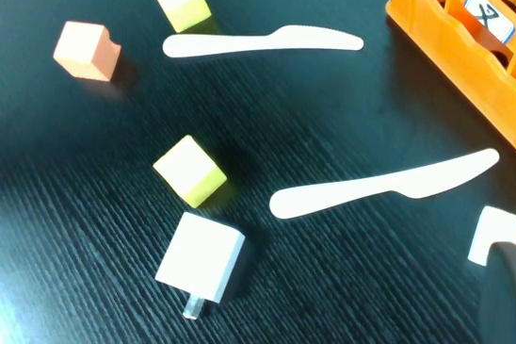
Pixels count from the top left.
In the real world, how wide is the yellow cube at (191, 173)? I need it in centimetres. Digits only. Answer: 4.5
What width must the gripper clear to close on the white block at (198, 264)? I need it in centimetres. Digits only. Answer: 4.7
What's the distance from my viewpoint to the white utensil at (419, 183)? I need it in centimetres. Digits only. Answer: 42.7
